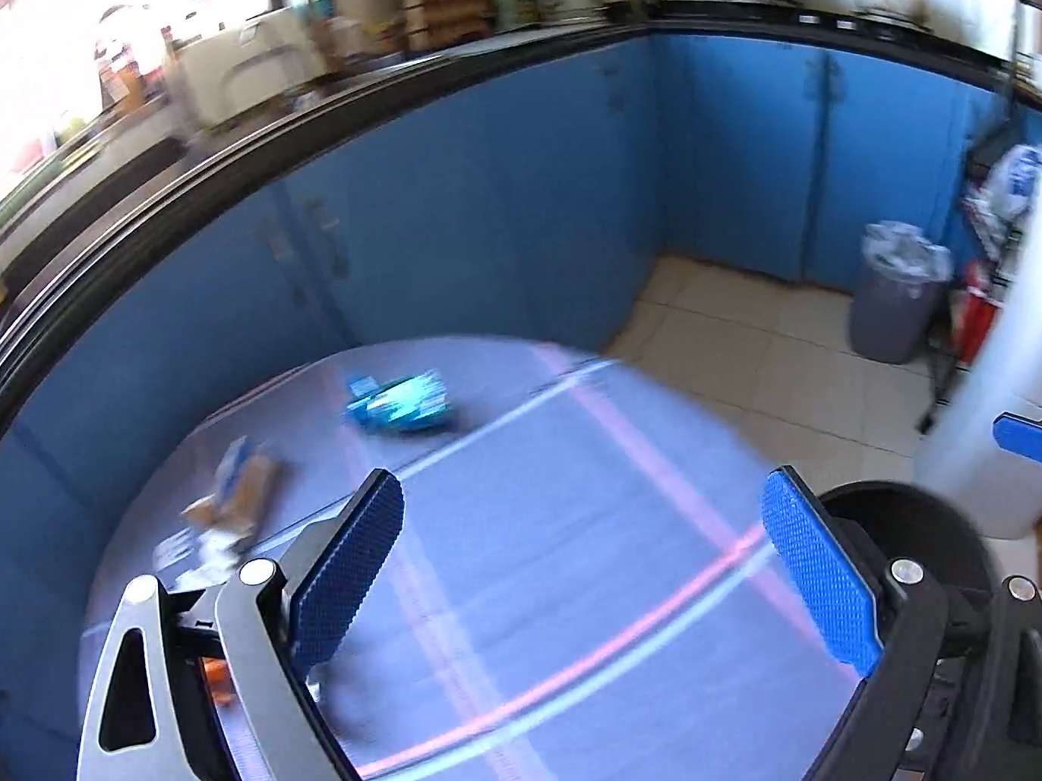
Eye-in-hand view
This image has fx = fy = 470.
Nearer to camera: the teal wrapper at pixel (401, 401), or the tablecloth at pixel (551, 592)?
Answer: tablecloth
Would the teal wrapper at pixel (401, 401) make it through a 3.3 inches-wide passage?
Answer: yes
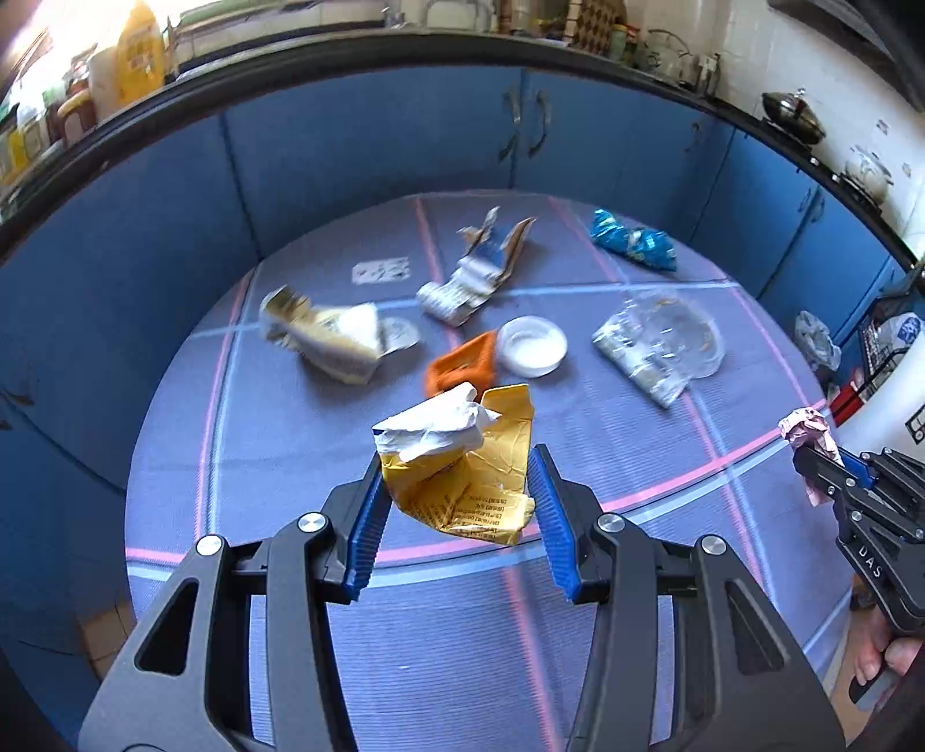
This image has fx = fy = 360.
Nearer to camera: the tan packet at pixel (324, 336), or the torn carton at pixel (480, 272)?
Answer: tan packet
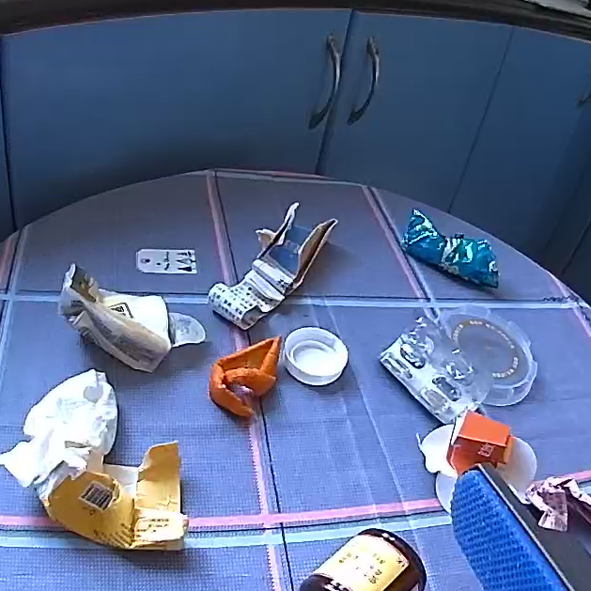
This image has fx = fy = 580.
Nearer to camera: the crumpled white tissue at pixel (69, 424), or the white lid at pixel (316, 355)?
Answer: crumpled white tissue
